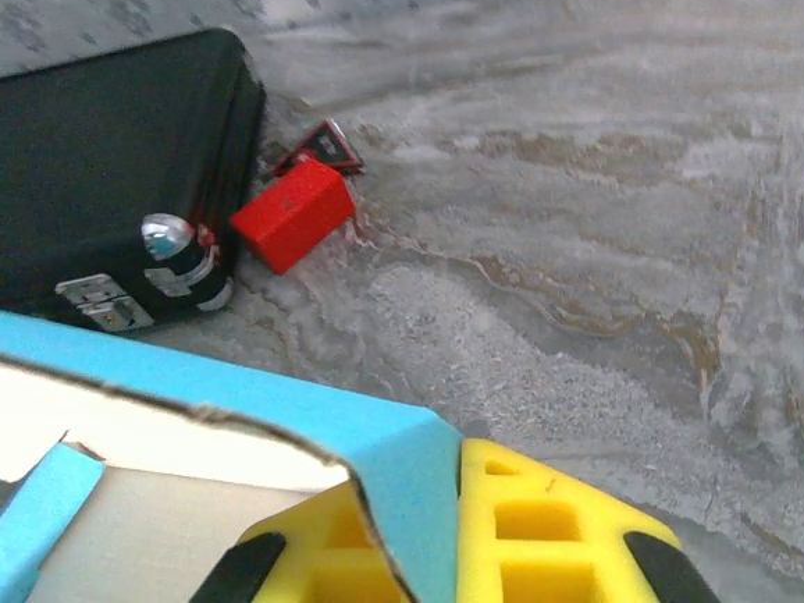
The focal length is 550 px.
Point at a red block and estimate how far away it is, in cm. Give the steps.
Location: (308, 205)
Edge pixels: (250, 250), (341, 177)
Span in the image = √((341 - 250)² + (250 - 177)²) = 117 px
Actual span ≈ 6.3 cm
Distance from the camera = focal length · actual span / span in the image = 550 · 6.3 / 117 = 29.6 cm
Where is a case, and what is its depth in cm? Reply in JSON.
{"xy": [128, 146], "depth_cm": 28.9}
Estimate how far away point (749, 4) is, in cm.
38.8
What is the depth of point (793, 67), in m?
0.336
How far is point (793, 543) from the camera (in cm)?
18.2
